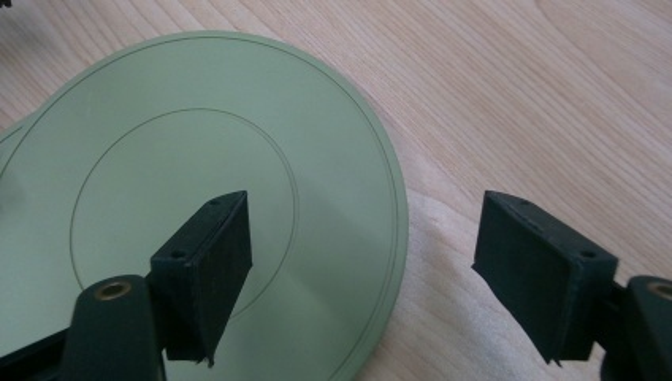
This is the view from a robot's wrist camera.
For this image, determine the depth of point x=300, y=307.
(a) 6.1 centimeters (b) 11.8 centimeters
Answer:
(b) 11.8 centimeters
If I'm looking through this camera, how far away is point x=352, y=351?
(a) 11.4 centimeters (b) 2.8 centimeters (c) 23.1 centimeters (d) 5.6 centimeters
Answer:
(a) 11.4 centimeters
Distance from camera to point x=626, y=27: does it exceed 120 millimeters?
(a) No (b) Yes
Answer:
(b) Yes
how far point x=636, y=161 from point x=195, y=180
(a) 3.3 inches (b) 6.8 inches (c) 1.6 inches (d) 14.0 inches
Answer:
(b) 6.8 inches
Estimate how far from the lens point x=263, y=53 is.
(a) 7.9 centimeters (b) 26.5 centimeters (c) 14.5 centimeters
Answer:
(c) 14.5 centimeters
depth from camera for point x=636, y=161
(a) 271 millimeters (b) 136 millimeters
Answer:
(b) 136 millimeters
